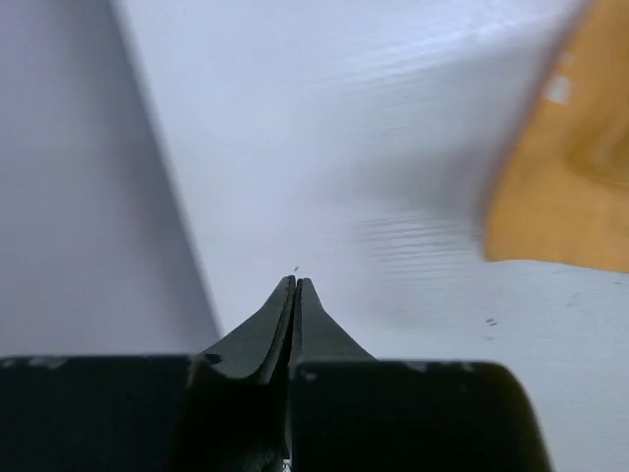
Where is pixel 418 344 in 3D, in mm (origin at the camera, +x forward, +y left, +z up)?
(239, -66, -65)

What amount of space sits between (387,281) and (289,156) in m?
0.094

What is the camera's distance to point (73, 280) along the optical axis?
212 millimetres

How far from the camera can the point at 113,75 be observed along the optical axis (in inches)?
9.36

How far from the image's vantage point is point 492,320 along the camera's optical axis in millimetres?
217

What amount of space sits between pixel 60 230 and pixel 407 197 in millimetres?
189

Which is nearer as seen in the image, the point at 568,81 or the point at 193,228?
the point at 568,81

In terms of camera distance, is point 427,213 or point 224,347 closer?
point 224,347

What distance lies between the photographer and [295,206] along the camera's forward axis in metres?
0.237

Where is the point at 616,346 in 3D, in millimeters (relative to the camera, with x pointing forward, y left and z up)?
(197, -157, -55)

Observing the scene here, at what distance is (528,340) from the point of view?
8.39 inches

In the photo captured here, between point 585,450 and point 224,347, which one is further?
point 585,450

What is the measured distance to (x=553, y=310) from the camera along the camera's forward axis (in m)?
0.203

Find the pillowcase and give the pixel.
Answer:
(570, 187)

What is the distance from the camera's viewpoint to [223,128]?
0.236 m

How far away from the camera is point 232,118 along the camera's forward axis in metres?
0.232

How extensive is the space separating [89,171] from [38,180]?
30 mm

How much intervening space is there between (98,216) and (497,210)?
223 mm
